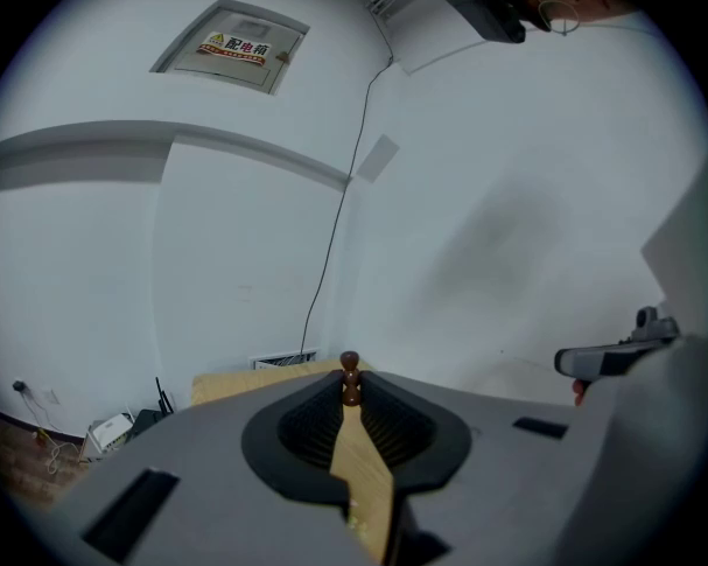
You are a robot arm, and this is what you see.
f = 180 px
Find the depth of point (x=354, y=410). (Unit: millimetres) Around 438 mm.
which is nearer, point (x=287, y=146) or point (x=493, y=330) Point (x=493, y=330).
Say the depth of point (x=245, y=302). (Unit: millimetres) Around 565 mm.
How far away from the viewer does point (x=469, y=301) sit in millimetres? Around 428 mm.
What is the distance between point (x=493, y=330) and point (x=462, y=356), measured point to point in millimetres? Around 114 mm.
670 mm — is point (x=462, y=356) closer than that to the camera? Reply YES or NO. YES.
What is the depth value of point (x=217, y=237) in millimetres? Around 463 mm.
